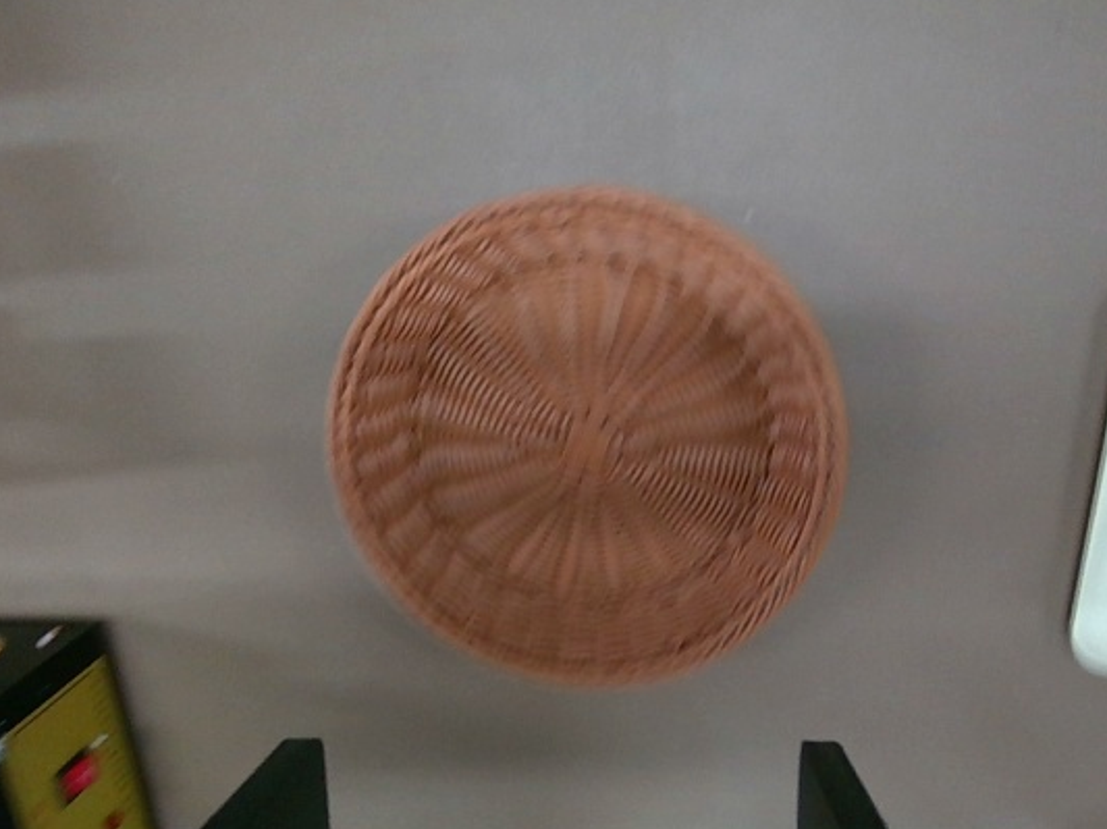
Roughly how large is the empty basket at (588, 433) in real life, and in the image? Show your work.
Actual span ~ 29.1 cm
Edges: (355, 318), (821, 552)
Span in pixels = sqrt((821 - 355)**2 + (552 - 318)**2) = 521 px
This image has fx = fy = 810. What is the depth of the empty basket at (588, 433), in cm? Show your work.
Distance from the camera = focal length * actual span / span in pixels = 810 * 29.1 / 521 = 45.2 cm
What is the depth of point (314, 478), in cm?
52.6
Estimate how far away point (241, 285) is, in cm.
48.5
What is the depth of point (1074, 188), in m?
0.449
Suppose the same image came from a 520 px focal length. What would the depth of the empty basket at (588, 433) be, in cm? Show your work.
Distance from the camera = focal length * actual span / span in pixels = 520 * 29.1 / 521 = 29.0 cm
